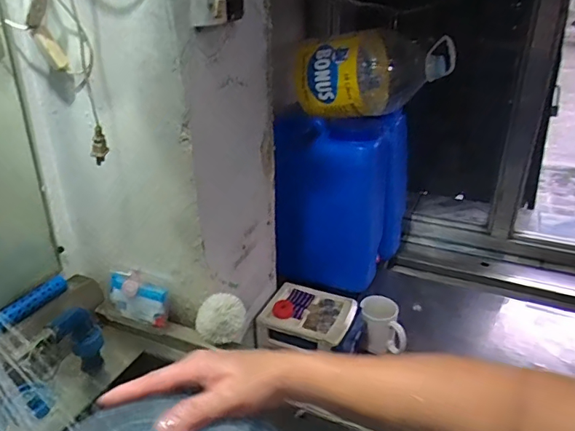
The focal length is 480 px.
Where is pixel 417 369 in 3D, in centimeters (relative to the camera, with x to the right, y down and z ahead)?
(11.2, 13.2, 41.4)

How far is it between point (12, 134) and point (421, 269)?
3.317 ft

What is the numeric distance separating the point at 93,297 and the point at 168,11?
0.48 meters

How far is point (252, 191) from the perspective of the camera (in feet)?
2.76

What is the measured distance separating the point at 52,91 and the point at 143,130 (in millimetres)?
154

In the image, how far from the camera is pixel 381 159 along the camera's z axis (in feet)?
3.56

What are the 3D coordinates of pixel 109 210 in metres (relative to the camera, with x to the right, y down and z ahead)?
(-0.271, -0.007, 0.735)

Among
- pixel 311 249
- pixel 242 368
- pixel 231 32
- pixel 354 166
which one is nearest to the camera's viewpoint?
pixel 242 368

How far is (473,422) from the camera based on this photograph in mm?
381

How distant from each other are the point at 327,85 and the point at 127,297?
24.13 inches

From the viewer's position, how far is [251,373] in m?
0.41

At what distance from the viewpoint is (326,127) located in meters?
1.09

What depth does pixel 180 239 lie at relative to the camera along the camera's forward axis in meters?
0.71

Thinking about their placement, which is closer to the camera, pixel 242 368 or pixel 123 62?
pixel 242 368

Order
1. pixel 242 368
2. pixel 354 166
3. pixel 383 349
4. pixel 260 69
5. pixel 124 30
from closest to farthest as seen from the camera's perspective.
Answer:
pixel 242 368
pixel 124 30
pixel 260 69
pixel 383 349
pixel 354 166

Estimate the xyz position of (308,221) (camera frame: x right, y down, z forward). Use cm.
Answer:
(5.5, 1.6, 124.2)

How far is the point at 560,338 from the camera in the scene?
107.6cm

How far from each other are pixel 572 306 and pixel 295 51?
0.90m

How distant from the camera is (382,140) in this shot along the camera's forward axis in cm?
104.2

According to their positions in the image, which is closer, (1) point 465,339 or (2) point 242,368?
(2) point 242,368

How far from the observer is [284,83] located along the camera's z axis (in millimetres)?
1113

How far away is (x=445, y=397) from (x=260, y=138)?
52.5 cm

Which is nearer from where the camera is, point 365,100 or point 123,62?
point 123,62
